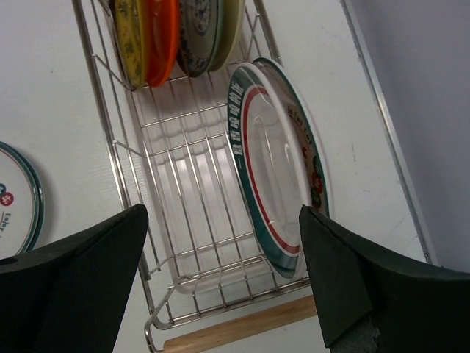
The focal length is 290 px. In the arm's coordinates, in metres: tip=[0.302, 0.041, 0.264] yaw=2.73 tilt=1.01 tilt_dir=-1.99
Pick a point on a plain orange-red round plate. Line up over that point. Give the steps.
Plain orange-red round plate: at (164, 11)
Spot straight below the gripper: (228, 215)
Error right in the picture ≈ -0.063 m
Error up in the picture ≈ 0.194 m
Picture right, in the arm's axes = (cos(yaw), sin(yaw)) = (cos(2.73), sin(2.73)) = (-0.916, 0.400)
Picture up, in the arm's axes = (-sin(yaw), cos(yaw)) = (-0.400, -0.916)
Move = error right × picture right + error up × picture up = -0.063 × (-0.916, 0.400) + 0.194 × (-0.400, -0.916) = (-0.020, -0.203) m
Goal = tip + move = (0.302, 0.041) + (-0.020, -0.203) = (0.282, -0.162) m
Length of the move = √((-0.020)² + (-0.203)²) = 0.204 m
Lined up before moving (within 0.02 m)? 0.204 ≥ 0.02, so no
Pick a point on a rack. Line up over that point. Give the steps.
Rack: at (172, 161)
Spot straight below the gripper: (228, 215)
Error right in the picture ≈ -0.077 m
Error up in the picture ≈ 0.072 m
Picture right, in the arm's axes = (cos(yaw), sin(yaw)) = (cos(2.73), sin(2.73)) = (-0.916, 0.400)
Picture up, in the arm's axes = (-sin(yaw), cos(yaw)) = (-0.400, -0.916)
Move = error right × picture right + error up × picture up = -0.077 × (-0.916, 0.400) + 0.072 × (-0.400, -0.916) = (0.042, -0.097) m
Goal = tip + move = (0.302, 0.041) + (0.042, -0.097) = (0.344, -0.056) m
Length of the move = √(0.042² + (-0.097)²) = 0.106 m
Lined up before moving (within 0.02 m)? 0.106 ≥ 0.02, so no
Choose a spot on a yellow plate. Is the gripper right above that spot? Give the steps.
Yellow plate: at (131, 14)
Spot straight below the gripper: (228, 215)
Error right in the picture ≈ -0.114 m
Error up in the picture ≈ 0.229 m
Picture right, in the arm's axes = (cos(yaw), sin(yaw)) = (cos(2.73), sin(2.73)) = (-0.916, 0.400)
Picture up, in the arm's axes = (-sin(yaw), cos(yaw)) = (-0.400, -0.916)
Move = error right × picture right + error up × picture up = -0.114 × (-0.916, 0.400) + 0.229 × (-0.400, -0.916) = (0.013, -0.255) m
Goal = tip + move = (0.302, 0.041) + (0.013, -0.255) = (0.315, -0.214) m
Length of the move = √(0.013² + (-0.255)²) = 0.255 m
Lined up (within 0.02 m)? 0.255 ≥ 0.02, so no
